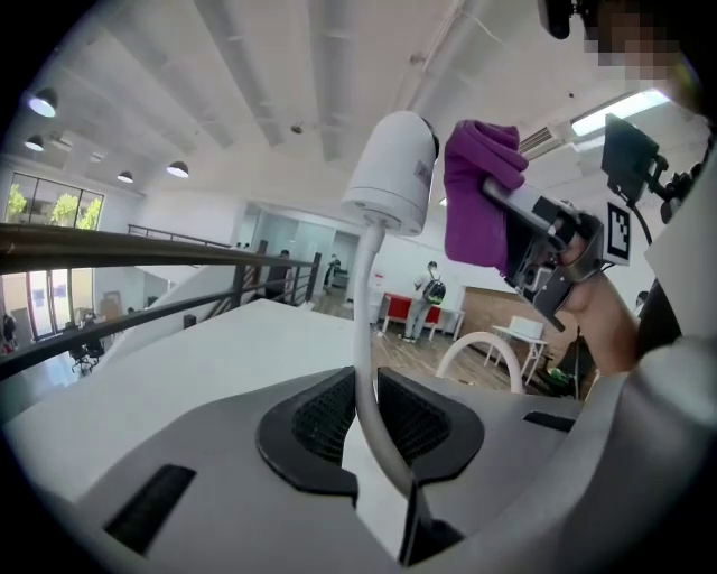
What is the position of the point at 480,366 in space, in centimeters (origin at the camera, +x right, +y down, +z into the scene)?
(213.3, 148.2, 254.4)

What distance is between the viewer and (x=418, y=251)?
426.0 cm

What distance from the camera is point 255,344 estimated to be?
491 millimetres

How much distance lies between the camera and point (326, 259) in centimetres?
568.6

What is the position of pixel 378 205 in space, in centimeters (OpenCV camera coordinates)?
(1.1, -5.5, 11.1)

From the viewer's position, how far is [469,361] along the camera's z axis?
2.695 m

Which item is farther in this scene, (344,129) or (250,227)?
(250,227)

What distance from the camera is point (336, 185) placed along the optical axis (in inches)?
153.86

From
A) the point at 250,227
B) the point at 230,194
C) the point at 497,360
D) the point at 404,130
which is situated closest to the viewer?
the point at 404,130

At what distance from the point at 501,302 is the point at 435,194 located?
10.163ft

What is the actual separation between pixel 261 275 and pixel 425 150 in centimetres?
508.2

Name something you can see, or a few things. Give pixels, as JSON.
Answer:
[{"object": "device stem", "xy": [361, 321]}]

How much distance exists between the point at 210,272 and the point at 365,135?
12.393 ft

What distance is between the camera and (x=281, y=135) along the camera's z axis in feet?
10.004

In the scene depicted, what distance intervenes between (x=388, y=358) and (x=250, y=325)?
2184 millimetres

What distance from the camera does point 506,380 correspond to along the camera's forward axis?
2.037 meters

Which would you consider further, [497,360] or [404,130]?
[497,360]

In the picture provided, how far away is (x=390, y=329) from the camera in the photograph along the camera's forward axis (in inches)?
149.36
